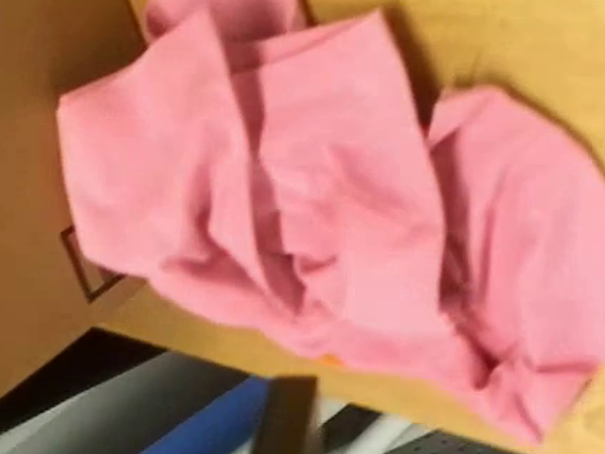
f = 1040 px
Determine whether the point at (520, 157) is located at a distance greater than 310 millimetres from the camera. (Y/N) Y
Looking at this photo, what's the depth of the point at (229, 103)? ~41.6 centimetres
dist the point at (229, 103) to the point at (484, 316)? ~14.0 centimetres
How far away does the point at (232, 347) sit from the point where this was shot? ~60.5 centimetres
